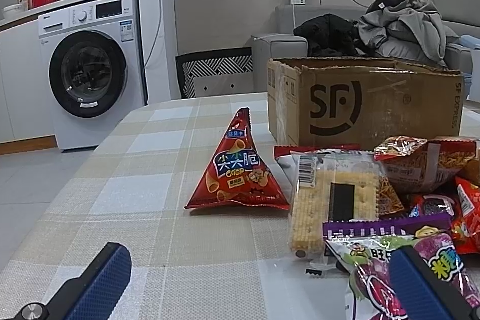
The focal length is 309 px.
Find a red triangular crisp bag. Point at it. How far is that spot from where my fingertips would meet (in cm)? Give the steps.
Where the fingertips would meet: pixel (259, 237), depth: about 13.1 cm
Red triangular crisp bag: pixel (238, 170), depth: about 29.7 cm
Forward = object depth - fingertip depth = 29.7 - 13.1 = 16.6 cm
Right of the fingertips: about -2.1 cm
Down from the fingertips: about -2.2 cm
Distance = sqrt(forward^2 + right^2 + down^2) = sqrt(16.6^2 + (-2.1)^2 + (-2.2)^2) = 16.9 cm
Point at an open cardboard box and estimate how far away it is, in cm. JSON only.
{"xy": [365, 104], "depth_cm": 33.0}
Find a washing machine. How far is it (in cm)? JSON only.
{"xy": [92, 74], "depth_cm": 180.6}
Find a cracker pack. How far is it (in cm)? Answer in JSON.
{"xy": [334, 203], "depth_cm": 23.0}
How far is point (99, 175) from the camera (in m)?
0.40
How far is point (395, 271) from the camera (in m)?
0.10
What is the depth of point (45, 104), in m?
1.90
